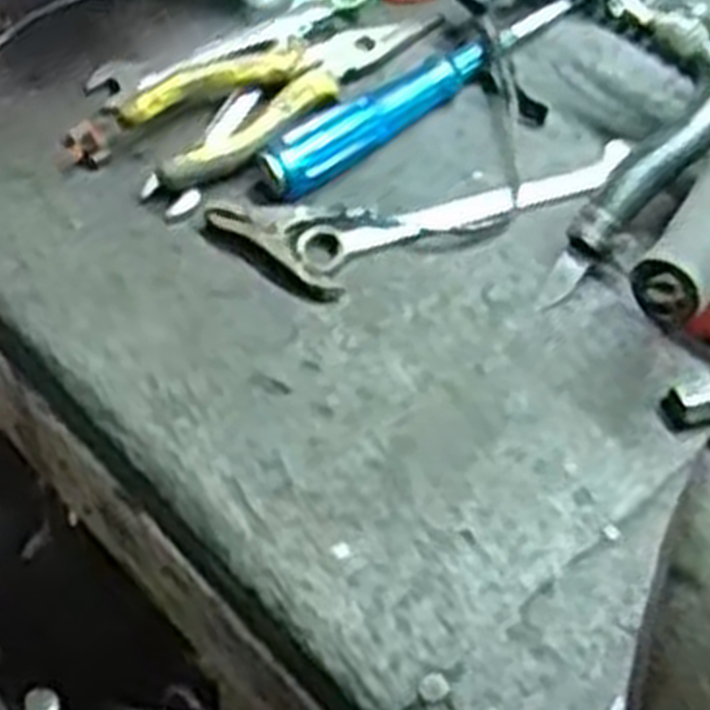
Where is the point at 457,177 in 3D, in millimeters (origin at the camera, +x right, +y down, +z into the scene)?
(46, -81, 670)

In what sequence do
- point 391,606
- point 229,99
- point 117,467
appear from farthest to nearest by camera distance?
point 229,99 → point 117,467 → point 391,606

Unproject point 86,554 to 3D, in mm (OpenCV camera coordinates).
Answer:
(-185, 137, 1013)

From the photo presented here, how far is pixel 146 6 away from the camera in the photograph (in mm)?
725

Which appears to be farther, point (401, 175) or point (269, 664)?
point (401, 175)

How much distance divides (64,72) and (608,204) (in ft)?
0.892

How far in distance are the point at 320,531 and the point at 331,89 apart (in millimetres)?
223

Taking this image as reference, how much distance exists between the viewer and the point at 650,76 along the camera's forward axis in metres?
0.716

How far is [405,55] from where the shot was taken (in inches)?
27.89

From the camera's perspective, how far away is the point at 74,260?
0.642 meters

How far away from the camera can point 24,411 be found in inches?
25.53

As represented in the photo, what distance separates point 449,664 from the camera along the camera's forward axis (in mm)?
536

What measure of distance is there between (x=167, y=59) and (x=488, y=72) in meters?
0.155

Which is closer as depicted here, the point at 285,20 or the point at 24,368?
the point at 24,368

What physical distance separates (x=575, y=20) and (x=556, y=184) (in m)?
0.102

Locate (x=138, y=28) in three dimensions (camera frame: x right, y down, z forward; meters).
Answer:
(-0.108, -0.163, 0.720)

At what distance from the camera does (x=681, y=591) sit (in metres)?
0.278

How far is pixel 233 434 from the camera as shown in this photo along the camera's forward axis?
0.590m

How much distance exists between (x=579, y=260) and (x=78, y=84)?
0.257 m

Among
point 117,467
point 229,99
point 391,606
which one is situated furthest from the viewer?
point 229,99

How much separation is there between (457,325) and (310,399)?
0.234ft

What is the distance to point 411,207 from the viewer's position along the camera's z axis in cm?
65.6

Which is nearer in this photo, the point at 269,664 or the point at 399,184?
the point at 269,664
